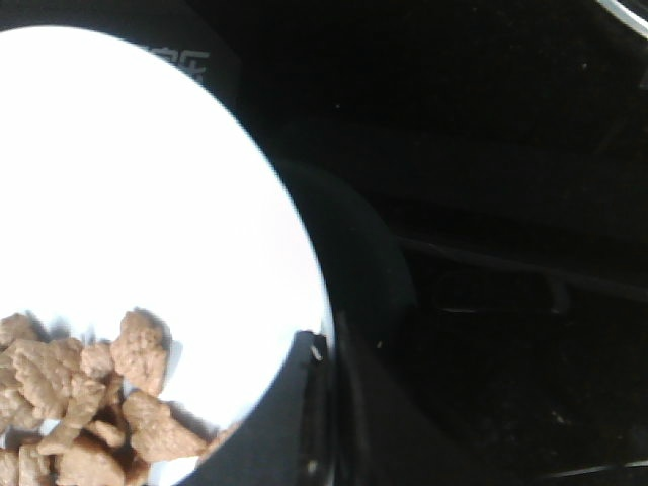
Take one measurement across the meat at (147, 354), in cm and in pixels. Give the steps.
Real size ≈ 1.6 cm
Edges: (115, 340), (165, 362)
Size in the image = √((165 - 115)² + (362 - 340)²) = 55 px
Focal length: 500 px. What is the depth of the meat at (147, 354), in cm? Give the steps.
Depth = focal length × real size / size in the image = 500 × 1.6 / 55 = 14.5 cm
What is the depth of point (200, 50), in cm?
20.5
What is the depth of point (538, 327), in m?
0.151
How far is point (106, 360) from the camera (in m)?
0.144
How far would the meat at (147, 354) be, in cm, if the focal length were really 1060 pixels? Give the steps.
Depth = focal length × real size / size in the image = 1060 × 1.6 / 55 = 30.8 cm
